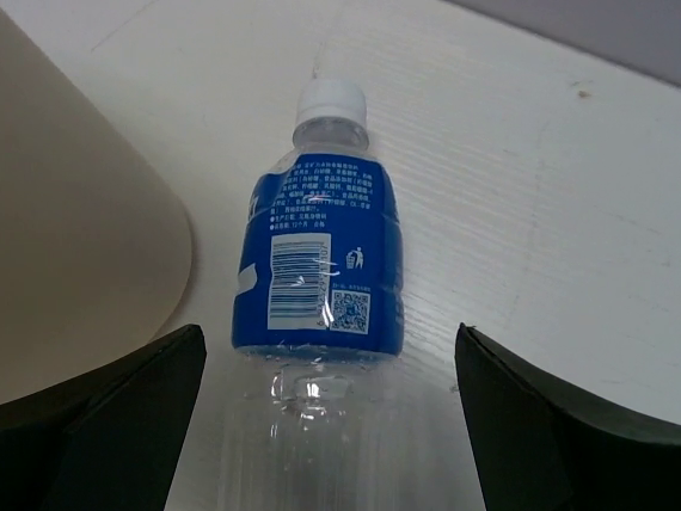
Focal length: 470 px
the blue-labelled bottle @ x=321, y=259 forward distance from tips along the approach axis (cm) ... 2.4
